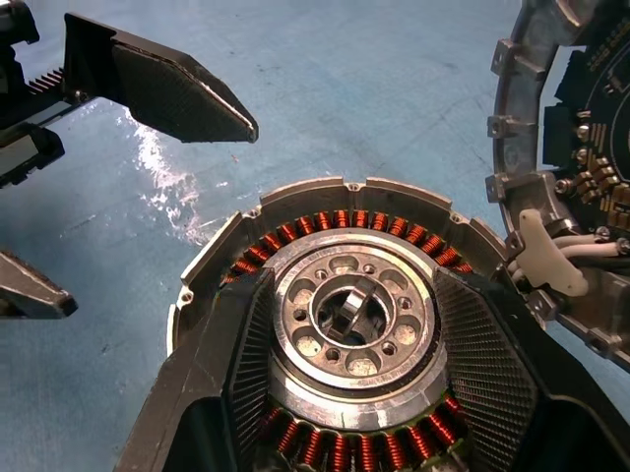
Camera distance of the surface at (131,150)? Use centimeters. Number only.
20.6
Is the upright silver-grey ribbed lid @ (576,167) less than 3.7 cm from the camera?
no
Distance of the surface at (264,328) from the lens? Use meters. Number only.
0.089
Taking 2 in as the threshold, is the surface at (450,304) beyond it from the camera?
yes
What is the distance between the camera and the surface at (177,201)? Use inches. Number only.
7.1
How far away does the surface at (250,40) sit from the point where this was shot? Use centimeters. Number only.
28.5
